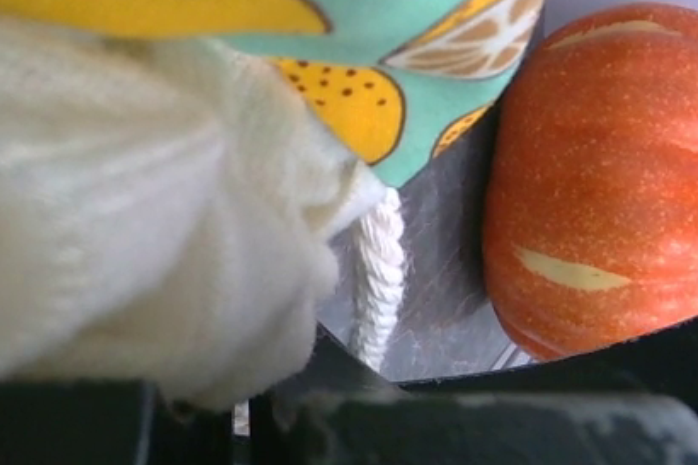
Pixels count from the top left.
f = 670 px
For the fingers to line up with the orange pumpkin, the hand should shift 180 mm to the right.
In the gripper's forward direction, the gap from the tips to the orange pumpkin measures 110 mm.
